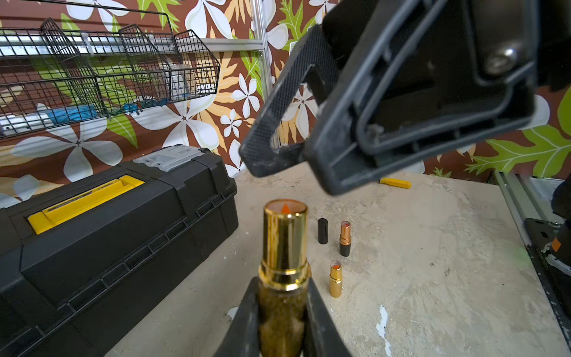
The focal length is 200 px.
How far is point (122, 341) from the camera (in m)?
0.293
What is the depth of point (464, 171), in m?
0.581
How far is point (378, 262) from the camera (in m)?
0.356
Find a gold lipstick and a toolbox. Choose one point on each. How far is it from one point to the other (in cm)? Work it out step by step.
Gold lipstick: pixel (284, 267), depth: about 7.1 cm
Toolbox: pixel (102, 243), depth: about 25.3 cm
Difference across the image: about 23.6 cm
Depth difference = 25.3 - 7.1 = 18.2 cm
Distance = sqrt(difference across the image^2 + depth difference^2) = sqrt(23.6^2 + 18.2^2) = 29.8 cm
